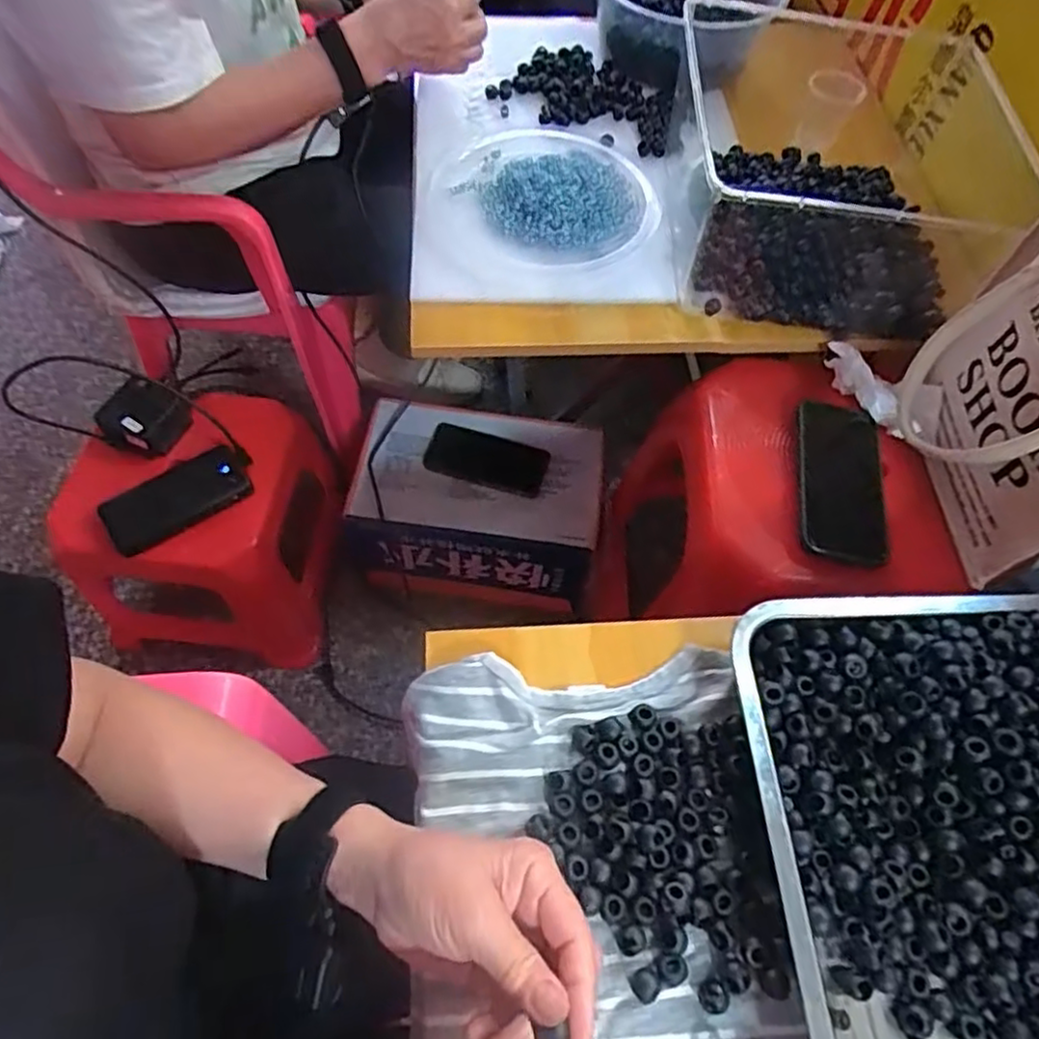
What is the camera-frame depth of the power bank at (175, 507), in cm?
77.3
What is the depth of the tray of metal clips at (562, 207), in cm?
70.7
